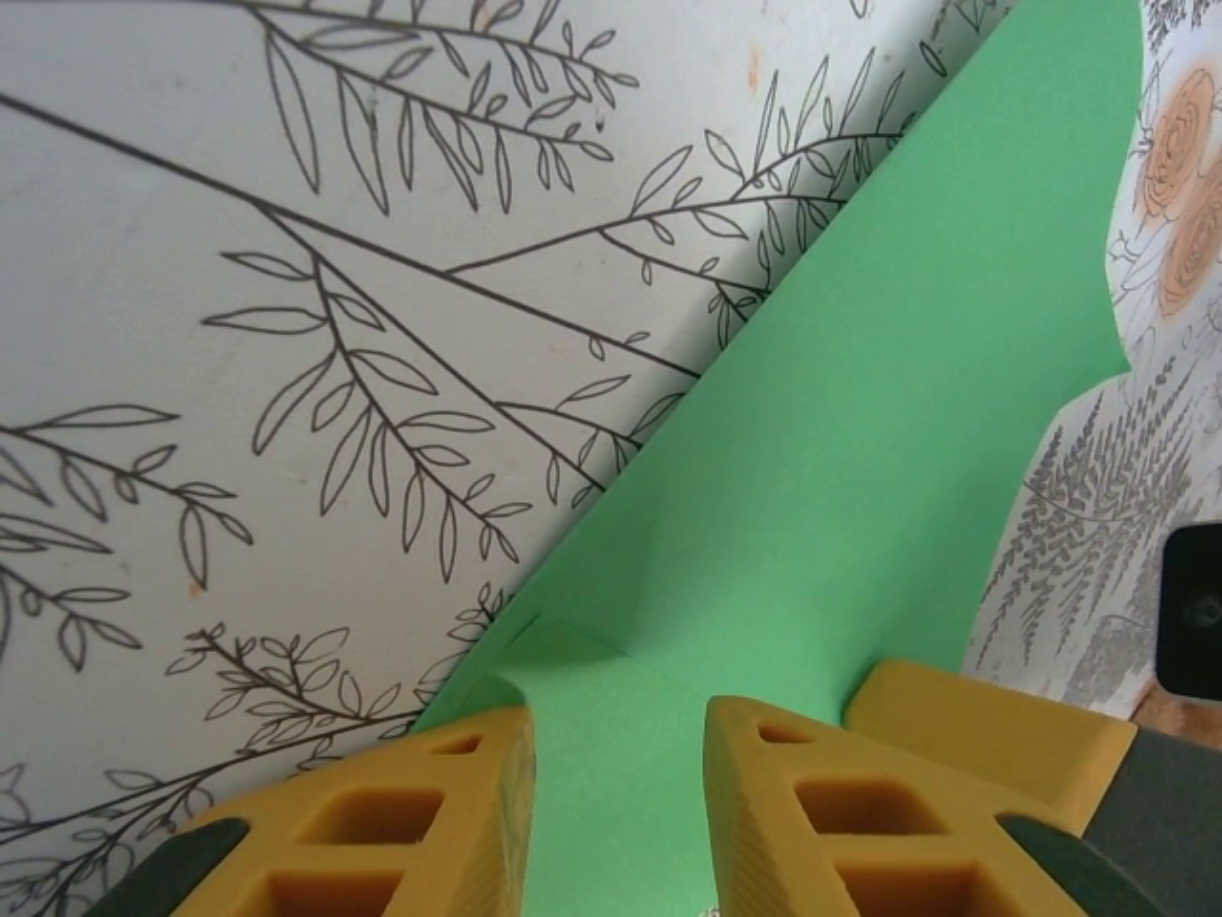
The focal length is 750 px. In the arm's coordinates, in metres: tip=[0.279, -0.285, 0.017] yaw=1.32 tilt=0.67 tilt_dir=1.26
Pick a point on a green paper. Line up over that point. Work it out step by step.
Green paper: at (804, 526)
Where the gripper would land: (588, 710)
Error right in the image ≈ 0.039 m
Error up in the image ≈ 0.012 m
Image right, in the arm's axes = (cos(yaw), sin(yaw)) = (cos(1.32), sin(1.32)) = (0.248, 0.969)
Image up, in the arm's axes = (-sin(yaw), cos(yaw)) = (-0.969, 0.248)
Move = error right * image right + error up * image up = 0.039 * (0.248, 0.969) + 0.012 * (-0.969, 0.248) = (-0.002, 0.041) m
Goal = tip + move = (0.279, -0.285) + (-0.002, 0.041) = (0.277, -0.244) m
Distance to move = sqrt((-0.002)^2 + 0.041^2) = 0.041 m
Lined up before moving (within 0.02 m)? 0.041 >= 0.02, so no
